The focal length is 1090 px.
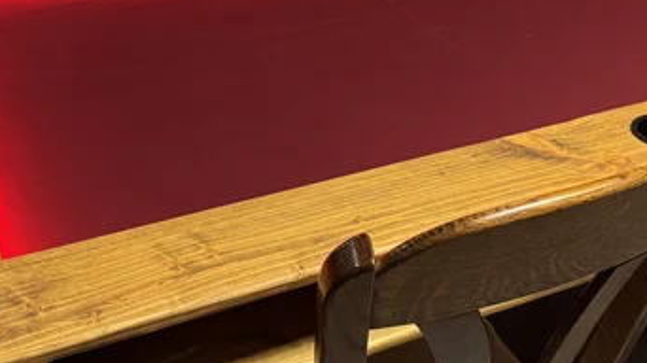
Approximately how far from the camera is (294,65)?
5.18 ft

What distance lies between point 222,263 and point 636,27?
96 cm

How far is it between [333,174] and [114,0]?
61 cm

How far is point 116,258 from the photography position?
42.2 inches

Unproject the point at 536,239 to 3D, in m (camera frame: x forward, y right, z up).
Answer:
(0.89, 0.18, -0.05)

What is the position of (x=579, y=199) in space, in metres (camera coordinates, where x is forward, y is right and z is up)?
(0.88, 0.21, -0.01)

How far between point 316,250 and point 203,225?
12cm

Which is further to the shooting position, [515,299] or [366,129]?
[366,129]

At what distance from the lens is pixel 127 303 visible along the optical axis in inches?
40.0

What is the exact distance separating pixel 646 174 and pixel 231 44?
85 cm

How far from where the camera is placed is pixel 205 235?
1102 millimetres

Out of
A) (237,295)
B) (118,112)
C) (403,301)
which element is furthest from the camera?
(118,112)

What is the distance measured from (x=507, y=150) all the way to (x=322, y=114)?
30 centimetres

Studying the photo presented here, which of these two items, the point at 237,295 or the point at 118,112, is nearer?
the point at 237,295

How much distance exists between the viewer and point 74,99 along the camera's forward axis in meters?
1.47

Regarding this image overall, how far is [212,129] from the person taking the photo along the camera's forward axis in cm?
141

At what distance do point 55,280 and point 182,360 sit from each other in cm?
19

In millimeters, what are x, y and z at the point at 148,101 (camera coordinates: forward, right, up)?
(1475, -233, 109)

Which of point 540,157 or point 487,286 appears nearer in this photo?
point 487,286

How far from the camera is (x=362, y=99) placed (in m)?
1.50

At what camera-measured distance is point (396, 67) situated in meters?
1.58

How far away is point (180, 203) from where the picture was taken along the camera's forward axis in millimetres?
1271

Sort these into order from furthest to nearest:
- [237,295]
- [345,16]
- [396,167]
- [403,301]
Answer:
1. [345,16]
2. [396,167]
3. [237,295]
4. [403,301]
